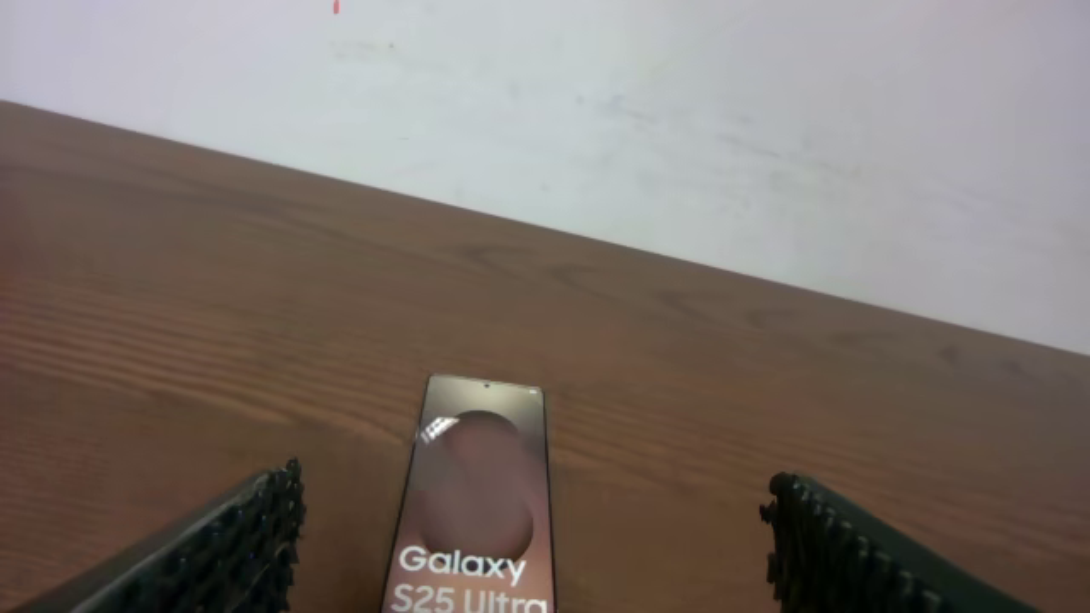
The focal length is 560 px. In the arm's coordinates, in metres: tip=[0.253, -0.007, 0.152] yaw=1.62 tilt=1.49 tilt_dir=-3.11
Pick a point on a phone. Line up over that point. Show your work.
Phone: at (470, 555)
Going straight down, the gripper lands: below the image
Offset right in the image ≈ 0.004 m
Offset up in the image ≈ 0.096 m
Image right, in the arm's axes = (cos(yaw), sin(yaw)) = (cos(1.62), sin(1.62)) = (-0.049, 0.999)
Image up, in the arm's axes = (-sin(yaw), cos(yaw)) = (-0.999, -0.049)
Move = offset right × image right + offset up × image up = 0.004 × (-0.049, 0.999) + 0.096 × (-0.999, -0.049) = (-0.096, -0.001) m
Goal = tip + move = (0.253, -0.007) + (-0.096, -0.001) = (0.157, -0.008) m
Length of the move = √((-0.096)² + (-0.001)²) = 0.096 m
Already lined up (within 0.02 m)? 0.096 ≥ 0.02, so no
